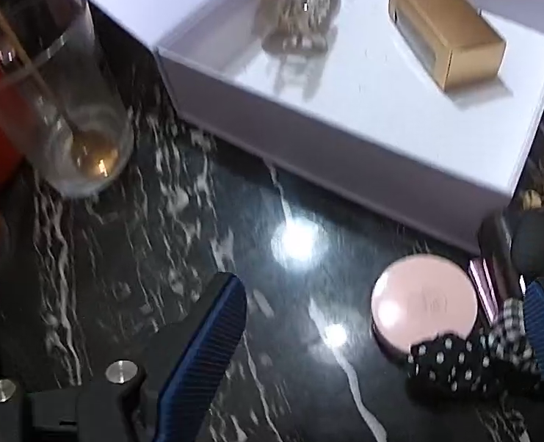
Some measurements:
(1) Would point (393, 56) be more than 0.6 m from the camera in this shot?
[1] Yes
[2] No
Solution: [2]
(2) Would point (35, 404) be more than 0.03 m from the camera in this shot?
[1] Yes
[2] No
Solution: [1]
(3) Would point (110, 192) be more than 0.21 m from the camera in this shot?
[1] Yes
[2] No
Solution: [1]
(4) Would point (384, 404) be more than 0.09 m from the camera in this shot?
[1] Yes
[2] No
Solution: [1]
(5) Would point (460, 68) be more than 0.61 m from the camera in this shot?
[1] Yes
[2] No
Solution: [2]
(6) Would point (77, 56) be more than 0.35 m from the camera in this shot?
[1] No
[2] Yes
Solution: [1]
